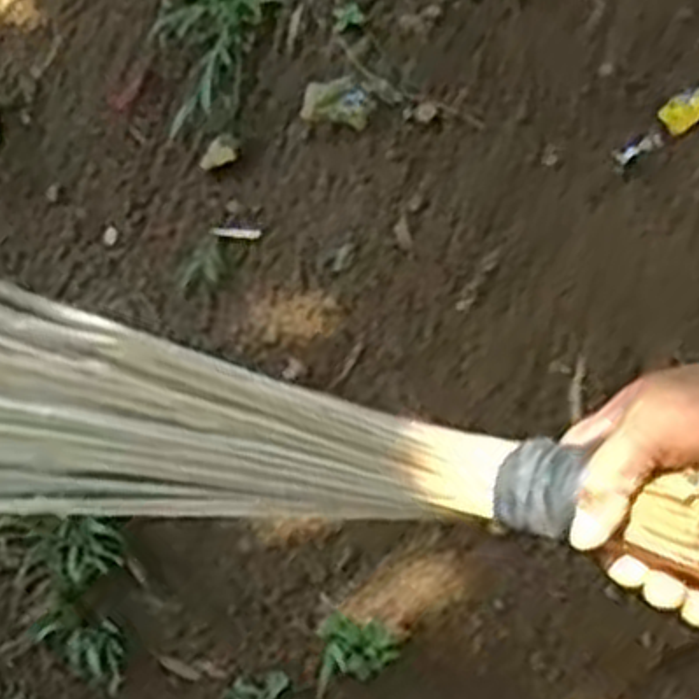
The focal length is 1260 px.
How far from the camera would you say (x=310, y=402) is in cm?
62.4

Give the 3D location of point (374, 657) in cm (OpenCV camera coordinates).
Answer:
(2.0, 26.1, 106.4)

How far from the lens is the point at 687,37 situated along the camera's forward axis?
1.301m

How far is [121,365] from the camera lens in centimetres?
70.8

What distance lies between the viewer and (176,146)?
1.265m

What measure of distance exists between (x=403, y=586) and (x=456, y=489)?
1.823 ft

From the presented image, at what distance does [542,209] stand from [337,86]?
23.2 cm

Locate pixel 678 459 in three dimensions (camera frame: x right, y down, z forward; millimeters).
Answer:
(129, 44, 517)

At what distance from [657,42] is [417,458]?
830 mm

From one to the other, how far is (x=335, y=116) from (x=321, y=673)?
21.07 inches

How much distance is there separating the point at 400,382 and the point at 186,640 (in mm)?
308

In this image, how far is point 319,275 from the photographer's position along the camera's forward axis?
1217 mm

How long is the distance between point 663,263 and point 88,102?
0.588 metres

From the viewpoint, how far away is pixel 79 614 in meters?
1.111

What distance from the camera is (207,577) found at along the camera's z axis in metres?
1.134

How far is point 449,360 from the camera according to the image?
1182 millimetres

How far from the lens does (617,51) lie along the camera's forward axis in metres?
1.295

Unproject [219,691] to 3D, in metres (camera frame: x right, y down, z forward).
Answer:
(-0.117, 0.311, 1.124)
